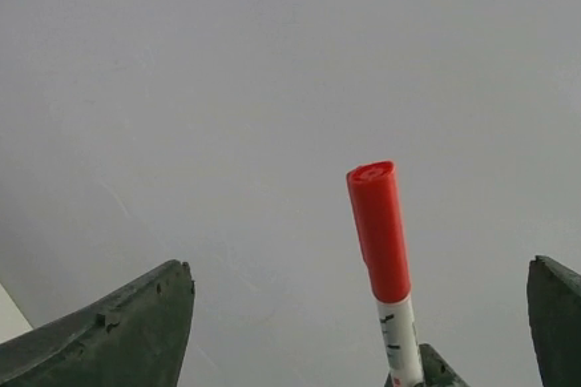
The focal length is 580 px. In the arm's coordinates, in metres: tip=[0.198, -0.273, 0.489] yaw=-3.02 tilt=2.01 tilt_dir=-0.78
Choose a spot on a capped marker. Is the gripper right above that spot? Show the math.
Capped marker: pixel (378, 232)
Going straight down, the gripper lands at: (357, 271)
Error right in the image ≈ -0.005 m (measured parallel to the ground, though from here the point appears right of the landing spot)
Error up in the image ≈ -0.001 m
Image right, in the arm's axes = (cos(yaw), sin(yaw)) = (cos(-3.02), sin(-3.02)) = (-0.993, -0.121)
Image up, in the arm's axes = (-sin(yaw), cos(yaw)) = (0.121, -0.993)
Move = error right × image right + error up × image up = -0.005 × (-0.993, -0.121) + (-0.001) × (0.121, -0.993) = (0.005, 0.002) m
Target = tip + move = (0.198, -0.273) + (0.005, 0.002) = (0.203, -0.271) m
Distance to move = √(0.005² + 0.002²) = 0.005 m
Lined up (within 0.02 m)? 0.005 < 0.02, so yes
